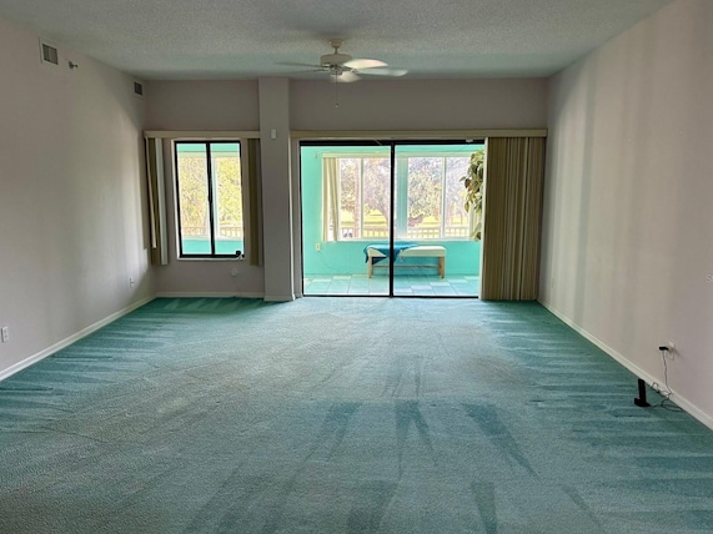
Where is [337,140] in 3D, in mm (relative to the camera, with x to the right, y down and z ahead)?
(-237, -1595, 6815)

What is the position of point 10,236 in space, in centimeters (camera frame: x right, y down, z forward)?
(-265, -23, 412)

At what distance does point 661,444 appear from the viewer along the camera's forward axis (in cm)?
296

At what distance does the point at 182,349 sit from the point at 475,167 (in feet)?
16.4

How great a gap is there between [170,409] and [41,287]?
197cm

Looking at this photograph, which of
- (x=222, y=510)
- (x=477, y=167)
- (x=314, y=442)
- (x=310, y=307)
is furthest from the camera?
(x=477, y=167)

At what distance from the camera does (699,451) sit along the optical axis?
2891mm

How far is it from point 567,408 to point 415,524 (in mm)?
1633

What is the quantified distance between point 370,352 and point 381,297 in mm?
2478

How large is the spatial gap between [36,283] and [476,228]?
609cm

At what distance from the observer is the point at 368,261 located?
8.65 m

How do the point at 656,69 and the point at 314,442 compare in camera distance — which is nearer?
the point at 314,442

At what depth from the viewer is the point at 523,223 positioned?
6.72 m

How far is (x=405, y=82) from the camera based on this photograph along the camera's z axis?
260 inches

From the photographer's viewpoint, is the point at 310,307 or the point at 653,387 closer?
the point at 653,387

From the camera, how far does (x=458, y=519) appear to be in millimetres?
2295

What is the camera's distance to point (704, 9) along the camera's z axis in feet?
11.0

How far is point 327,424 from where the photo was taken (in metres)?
3.22

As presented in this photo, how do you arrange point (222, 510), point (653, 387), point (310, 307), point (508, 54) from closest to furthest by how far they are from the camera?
point (222, 510), point (653, 387), point (508, 54), point (310, 307)

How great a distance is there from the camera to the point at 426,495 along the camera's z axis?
2.47 m

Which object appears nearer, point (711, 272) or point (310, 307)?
point (711, 272)

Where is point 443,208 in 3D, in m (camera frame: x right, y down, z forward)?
(1.52, -1.01, 9.38)

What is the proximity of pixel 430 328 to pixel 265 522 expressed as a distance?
341cm
